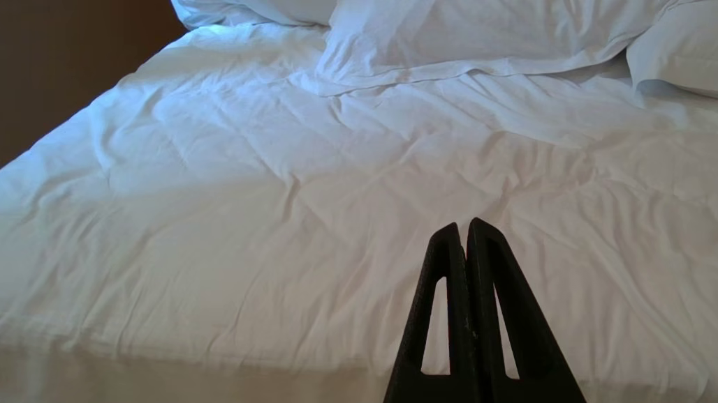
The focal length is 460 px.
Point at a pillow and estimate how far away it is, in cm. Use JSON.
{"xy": [409, 40], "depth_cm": 93.3}
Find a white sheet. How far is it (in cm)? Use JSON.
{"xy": [207, 225], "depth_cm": 62.2}
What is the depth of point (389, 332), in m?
0.499
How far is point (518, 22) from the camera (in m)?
0.916
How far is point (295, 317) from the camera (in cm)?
51.6
